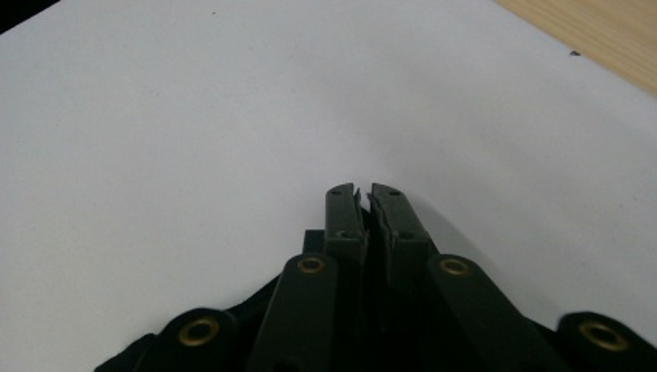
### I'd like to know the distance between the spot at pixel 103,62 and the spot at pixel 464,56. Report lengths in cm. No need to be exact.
Estimated: 17 cm.

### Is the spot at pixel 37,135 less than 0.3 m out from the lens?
Yep

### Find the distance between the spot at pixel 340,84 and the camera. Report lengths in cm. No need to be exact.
The spot at pixel 340,84 sits about 14 cm away.

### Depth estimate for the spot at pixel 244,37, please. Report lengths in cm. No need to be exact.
Roughly 16 cm from the viewpoint.

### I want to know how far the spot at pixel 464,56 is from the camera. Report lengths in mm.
136 mm.

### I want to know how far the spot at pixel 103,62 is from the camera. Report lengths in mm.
162 mm or so.

